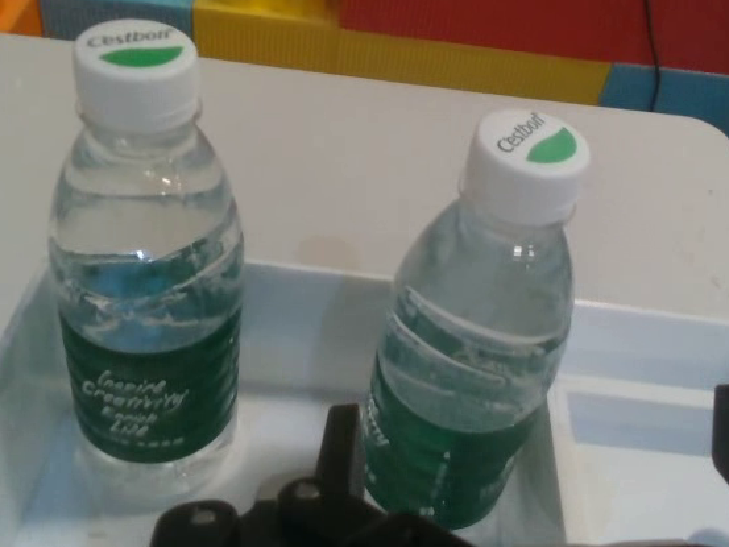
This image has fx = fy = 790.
Taking the point at column 177, row 310 as the reference, the point at column 299, row 377 is farther away by 11.5 cm.
The z-distance from the camera to the box wall at column 651, row 339 is 33.9 cm.
The range from the camera to the point at column 555, row 331 is 23.7 cm.
From where the picture was taken, the point at column 201, row 29 is about 84.0 cm away.
The range from the camera to the point at column 595, row 277 is 46.5 cm.
Looking through the camera, the point at column 402, row 197 is about 49.6 cm away.
The scene depth at the point at column 241, row 405 is 36.2 cm.
